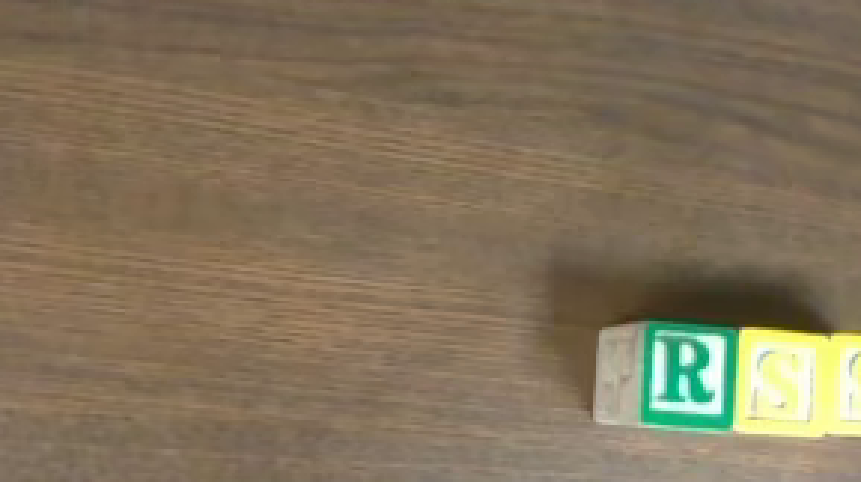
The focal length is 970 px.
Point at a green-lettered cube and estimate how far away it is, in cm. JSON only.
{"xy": [665, 361], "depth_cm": 27.5}
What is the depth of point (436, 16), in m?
0.295
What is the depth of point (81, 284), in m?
0.268
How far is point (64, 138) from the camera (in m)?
0.268
